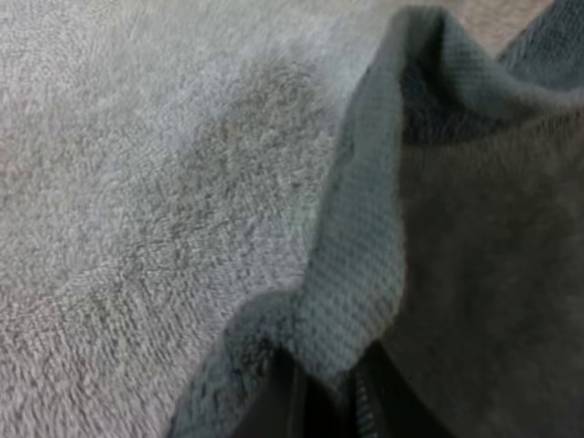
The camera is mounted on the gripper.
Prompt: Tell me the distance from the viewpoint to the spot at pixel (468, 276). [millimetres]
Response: 174 millimetres.

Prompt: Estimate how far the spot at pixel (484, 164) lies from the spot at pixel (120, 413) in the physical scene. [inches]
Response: Straight line: 5.7 inches.

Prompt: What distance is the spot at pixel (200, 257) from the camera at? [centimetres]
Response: 19.5 centimetres, roughly.

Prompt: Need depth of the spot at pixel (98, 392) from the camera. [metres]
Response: It's about 0.177 metres away.

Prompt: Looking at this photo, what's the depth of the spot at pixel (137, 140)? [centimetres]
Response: 19.5 centimetres from the camera.

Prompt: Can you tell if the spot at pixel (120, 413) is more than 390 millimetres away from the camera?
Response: no

